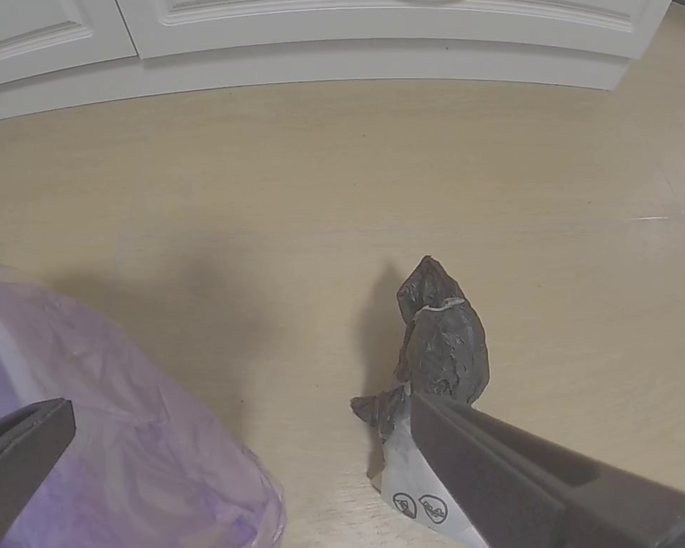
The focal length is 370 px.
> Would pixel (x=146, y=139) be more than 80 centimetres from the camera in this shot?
No
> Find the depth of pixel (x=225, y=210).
Approximately 41.4 centimetres
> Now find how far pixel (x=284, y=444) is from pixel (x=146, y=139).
Approximately 43.4 centimetres
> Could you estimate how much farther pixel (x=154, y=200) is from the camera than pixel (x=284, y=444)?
Approximately 8.4 centimetres
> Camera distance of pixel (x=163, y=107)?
Approximately 47.7 centimetres
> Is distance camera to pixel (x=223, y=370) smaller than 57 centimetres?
Yes
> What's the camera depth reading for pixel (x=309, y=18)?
Approximately 40.0 centimetres
